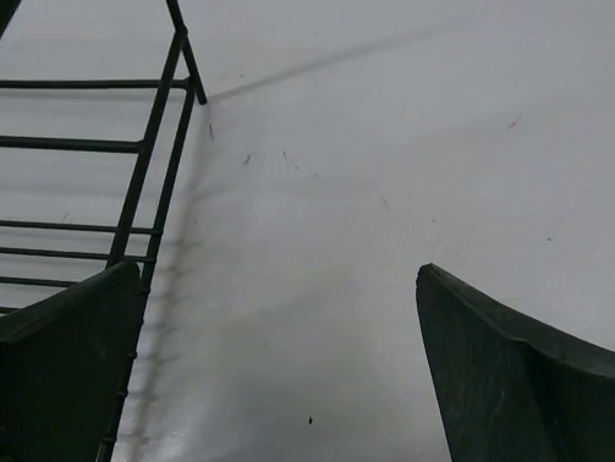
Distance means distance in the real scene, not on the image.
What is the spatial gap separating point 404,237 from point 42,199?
184 mm

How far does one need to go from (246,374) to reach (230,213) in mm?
78

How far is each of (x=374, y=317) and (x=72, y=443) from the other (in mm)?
133

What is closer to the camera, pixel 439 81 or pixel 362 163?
pixel 362 163

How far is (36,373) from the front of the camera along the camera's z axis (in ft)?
0.300

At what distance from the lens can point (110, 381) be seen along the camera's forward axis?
5.03 inches

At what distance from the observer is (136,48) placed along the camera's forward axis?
0.290 meters

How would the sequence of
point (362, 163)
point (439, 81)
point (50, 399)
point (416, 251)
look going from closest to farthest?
point (50, 399), point (416, 251), point (362, 163), point (439, 81)

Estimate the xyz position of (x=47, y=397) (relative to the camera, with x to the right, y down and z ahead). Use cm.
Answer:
(-5.2, 3.4, 9.5)

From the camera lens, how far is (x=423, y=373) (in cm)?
20.0

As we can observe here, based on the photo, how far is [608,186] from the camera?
238mm

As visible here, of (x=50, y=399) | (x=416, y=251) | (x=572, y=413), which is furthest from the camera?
(x=416, y=251)

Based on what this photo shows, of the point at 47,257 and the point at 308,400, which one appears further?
the point at 47,257

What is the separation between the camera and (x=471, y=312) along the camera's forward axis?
0.104 metres

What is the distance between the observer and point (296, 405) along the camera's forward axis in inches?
7.70

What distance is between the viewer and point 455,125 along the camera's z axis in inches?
10.11

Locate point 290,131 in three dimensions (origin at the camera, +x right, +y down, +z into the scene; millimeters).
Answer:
(-9, -54, 258)

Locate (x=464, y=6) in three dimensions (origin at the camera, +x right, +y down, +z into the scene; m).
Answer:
(0.099, -0.142, 0.299)

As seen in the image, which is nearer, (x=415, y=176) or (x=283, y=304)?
(x=283, y=304)

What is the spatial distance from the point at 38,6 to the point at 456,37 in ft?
0.903

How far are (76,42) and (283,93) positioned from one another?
0.462 feet

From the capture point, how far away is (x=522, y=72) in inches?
10.74

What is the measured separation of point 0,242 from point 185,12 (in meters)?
0.180
